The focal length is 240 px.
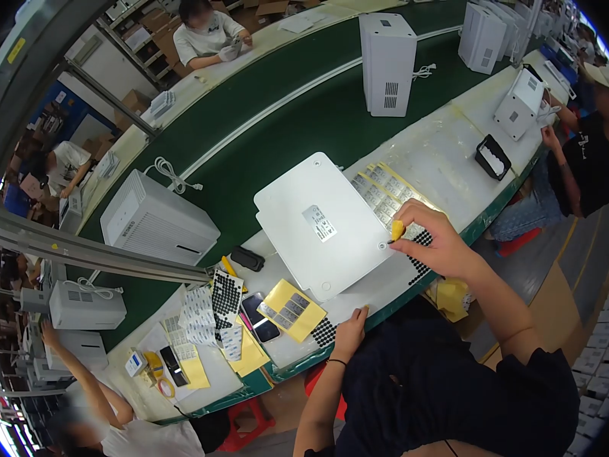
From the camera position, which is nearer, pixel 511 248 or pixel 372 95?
pixel 372 95

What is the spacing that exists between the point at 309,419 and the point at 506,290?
0.404 metres

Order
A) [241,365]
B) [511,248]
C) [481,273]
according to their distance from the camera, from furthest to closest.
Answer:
[511,248] > [241,365] > [481,273]

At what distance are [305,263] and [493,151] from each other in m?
0.828

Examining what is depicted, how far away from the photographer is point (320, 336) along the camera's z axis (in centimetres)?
60.4

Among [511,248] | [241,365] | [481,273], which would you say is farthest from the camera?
[511,248]

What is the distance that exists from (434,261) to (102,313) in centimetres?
110.7

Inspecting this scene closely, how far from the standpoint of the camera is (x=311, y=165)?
35.4 cm

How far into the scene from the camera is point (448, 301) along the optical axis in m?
1.117

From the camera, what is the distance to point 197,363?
632 mm

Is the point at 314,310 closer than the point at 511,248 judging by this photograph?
Yes

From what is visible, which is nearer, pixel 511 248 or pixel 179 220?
pixel 179 220

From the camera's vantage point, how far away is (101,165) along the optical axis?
103.5 cm

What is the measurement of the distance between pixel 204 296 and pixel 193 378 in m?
0.311

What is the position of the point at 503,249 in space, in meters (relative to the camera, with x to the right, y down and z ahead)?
(1.275, 0.118, 1.097)

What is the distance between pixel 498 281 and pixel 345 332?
1.257 ft

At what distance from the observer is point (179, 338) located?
2.207 ft

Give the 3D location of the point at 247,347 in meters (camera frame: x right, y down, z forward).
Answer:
(-0.171, 0.358, 0.632)

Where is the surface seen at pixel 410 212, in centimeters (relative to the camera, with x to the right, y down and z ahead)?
(12.1, -1.9, 25.1)

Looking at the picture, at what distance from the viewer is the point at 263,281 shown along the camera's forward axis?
67.5 cm

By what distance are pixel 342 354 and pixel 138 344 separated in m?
0.813

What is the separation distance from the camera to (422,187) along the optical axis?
669mm

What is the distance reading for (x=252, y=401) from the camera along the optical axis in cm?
118.2
